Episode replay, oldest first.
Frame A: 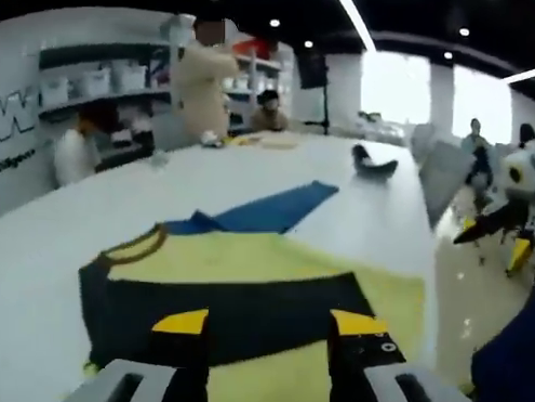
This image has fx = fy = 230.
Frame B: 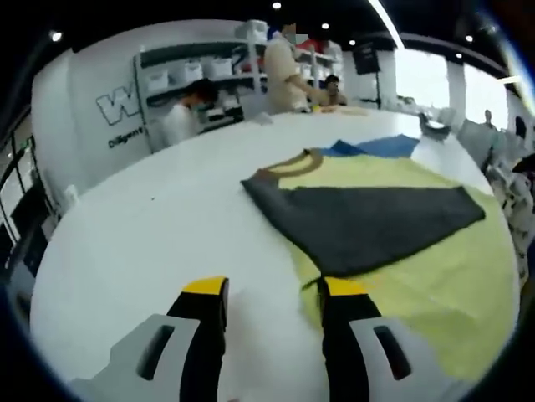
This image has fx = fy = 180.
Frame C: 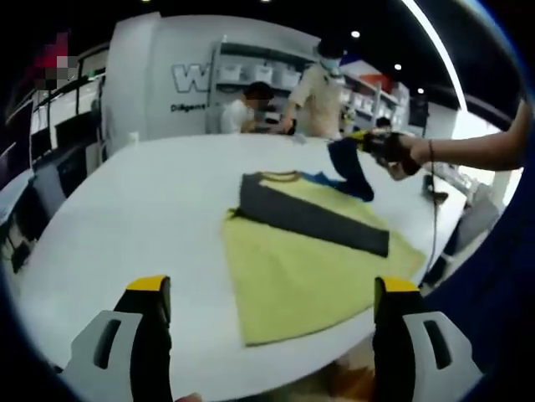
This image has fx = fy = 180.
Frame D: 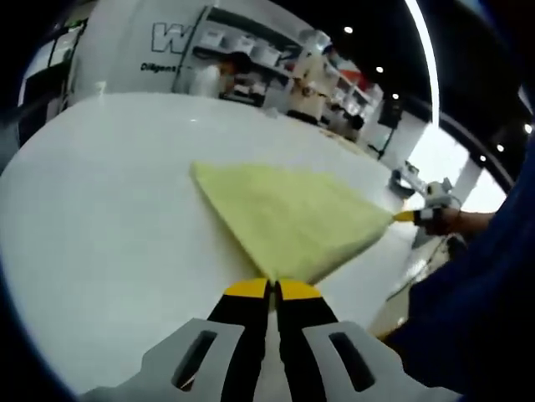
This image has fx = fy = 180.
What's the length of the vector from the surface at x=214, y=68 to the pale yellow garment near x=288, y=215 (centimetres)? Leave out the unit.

149.8

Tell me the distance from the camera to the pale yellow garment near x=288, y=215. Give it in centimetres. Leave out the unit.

22.3

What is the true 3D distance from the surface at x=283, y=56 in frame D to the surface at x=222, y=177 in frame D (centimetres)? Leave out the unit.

313.3

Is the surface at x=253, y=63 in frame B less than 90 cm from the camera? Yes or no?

No

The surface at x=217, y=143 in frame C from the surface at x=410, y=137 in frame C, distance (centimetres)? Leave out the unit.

83.6

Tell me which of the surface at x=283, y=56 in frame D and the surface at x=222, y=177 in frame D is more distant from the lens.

surface at x=283, y=56 in frame D

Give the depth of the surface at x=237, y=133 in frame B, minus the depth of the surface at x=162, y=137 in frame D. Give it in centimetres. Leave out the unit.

37.8

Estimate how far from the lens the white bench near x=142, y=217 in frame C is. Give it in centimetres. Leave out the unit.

29.3

